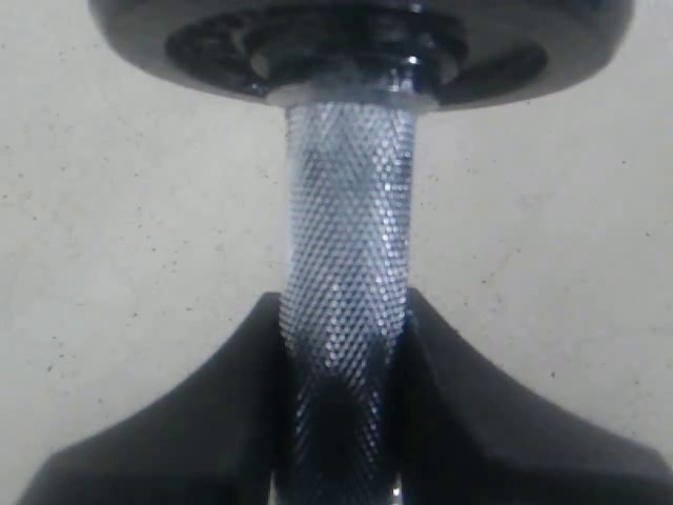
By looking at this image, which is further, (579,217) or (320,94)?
(579,217)

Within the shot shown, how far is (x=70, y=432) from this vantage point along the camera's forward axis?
170 millimetres

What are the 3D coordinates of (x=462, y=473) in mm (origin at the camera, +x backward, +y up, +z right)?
(-66, -31, 16)

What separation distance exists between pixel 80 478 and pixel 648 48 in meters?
0.21

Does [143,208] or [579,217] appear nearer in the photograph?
[579,217]

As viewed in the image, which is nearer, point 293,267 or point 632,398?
point 293,267

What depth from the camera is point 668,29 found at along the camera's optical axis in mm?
191

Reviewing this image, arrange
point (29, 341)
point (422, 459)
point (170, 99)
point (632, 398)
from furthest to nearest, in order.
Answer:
point (170, 99) > point (29, 341) > point (632, 398) > point (422, 459)

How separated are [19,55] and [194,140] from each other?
3.93 inches

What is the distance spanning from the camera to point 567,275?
0.17 m

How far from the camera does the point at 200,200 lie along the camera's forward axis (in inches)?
7.63

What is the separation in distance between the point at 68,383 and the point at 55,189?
2.95 inches

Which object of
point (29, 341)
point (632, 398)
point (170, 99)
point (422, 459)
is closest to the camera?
point (422, 459)

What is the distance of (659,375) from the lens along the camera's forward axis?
0.16 metres

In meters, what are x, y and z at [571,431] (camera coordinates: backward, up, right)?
(-0.065, -0.025, 0.029)

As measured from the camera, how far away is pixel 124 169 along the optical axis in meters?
0.20

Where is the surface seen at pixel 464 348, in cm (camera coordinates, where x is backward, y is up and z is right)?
(-9.1, -2.1, 2.3)

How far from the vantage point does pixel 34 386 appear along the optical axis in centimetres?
17.6

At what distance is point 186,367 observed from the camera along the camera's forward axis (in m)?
0.17

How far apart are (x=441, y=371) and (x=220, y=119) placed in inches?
6.08

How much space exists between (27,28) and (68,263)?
12.3 cm

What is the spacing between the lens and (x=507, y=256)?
173 mm

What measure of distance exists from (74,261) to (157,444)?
0.15 m
